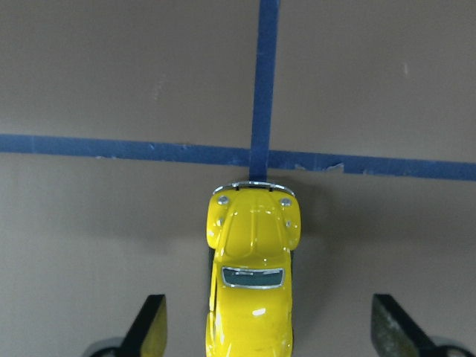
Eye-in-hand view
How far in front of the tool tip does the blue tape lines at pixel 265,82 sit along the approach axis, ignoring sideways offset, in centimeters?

3.2 centimeters

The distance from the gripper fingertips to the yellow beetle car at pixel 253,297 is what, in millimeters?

7 millimeters

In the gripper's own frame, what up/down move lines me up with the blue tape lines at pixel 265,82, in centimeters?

10.5 centimeters up

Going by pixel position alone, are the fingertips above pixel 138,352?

yes

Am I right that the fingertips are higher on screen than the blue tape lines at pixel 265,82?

no

